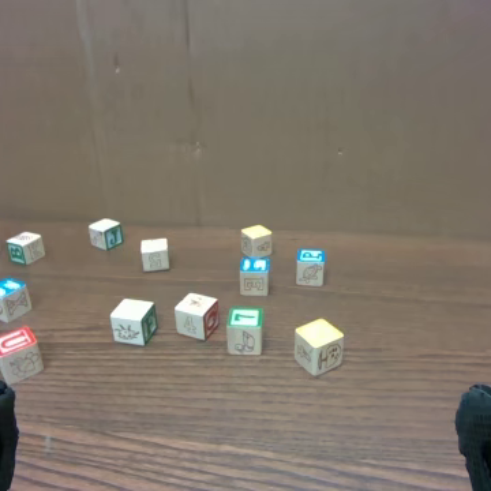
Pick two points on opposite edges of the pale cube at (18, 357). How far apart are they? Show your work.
Real size ≈ 4.0 cm
Edges: (9, 333), (27, 378)
Size in pixels = sqrt((27 - 9)^2 + (378 - 333)^2) = 48 px
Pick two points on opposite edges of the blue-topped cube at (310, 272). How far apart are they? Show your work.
Real size ≈ 4.1 cm
Edges: (310, 286), (312, 249)
Size in pixels = sqrt((312 - 310)^2 + (286 - 249)^2) = 37 px
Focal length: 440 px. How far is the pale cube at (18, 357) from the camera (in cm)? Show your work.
Depth = focal length * real size / size in pixels = 440 * 4.0 / 48 = 36.7 cm
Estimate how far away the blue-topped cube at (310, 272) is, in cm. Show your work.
Depth = focal length * real size / size in pixels = 440 * 4.1 / 37 = 48.8 cm
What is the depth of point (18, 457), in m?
0.299
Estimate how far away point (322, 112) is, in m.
0.560
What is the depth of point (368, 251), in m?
0.565
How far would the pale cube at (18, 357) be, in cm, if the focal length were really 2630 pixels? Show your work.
Depth = focal length * real size / size in pixels = 2630 * 4.0 / 48 = 219.2 cm
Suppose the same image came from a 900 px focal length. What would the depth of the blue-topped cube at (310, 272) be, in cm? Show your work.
Depth = focal length * real size / size in pixels = 900 * 4.1 / 37 = 99.7 cm
